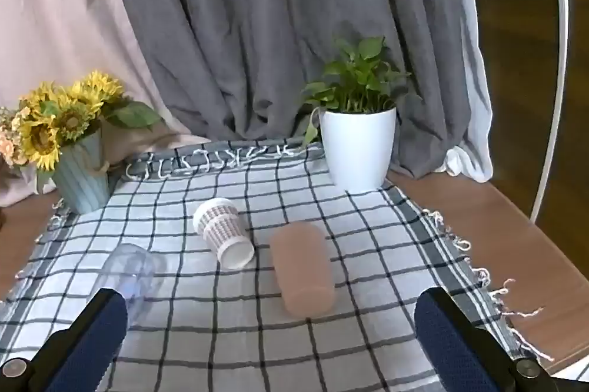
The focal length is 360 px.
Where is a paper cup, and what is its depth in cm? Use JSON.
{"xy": [224, 232], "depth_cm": 49.8}
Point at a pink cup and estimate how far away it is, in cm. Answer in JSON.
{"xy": [303, 270], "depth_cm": 41.2}
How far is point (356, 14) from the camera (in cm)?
61.4
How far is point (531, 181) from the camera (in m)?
0.506
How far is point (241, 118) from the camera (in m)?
0.782
